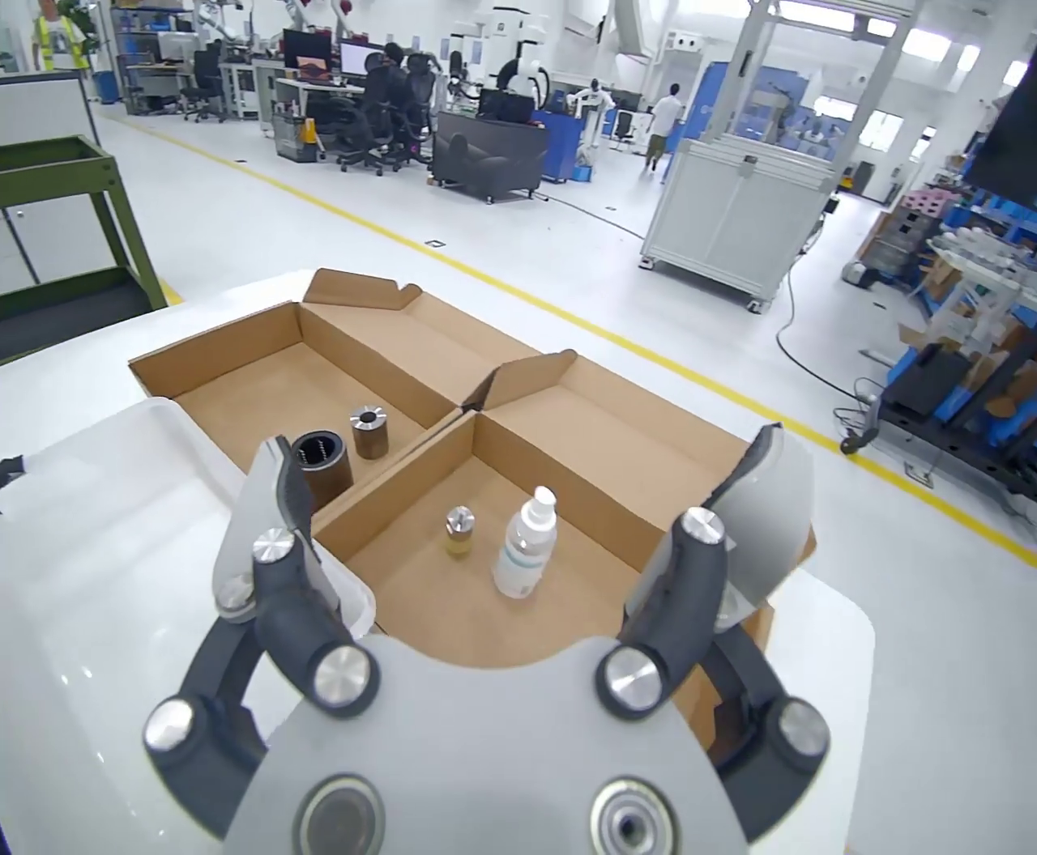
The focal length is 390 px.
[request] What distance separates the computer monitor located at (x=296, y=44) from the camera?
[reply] About 134.9 inches from the camera.
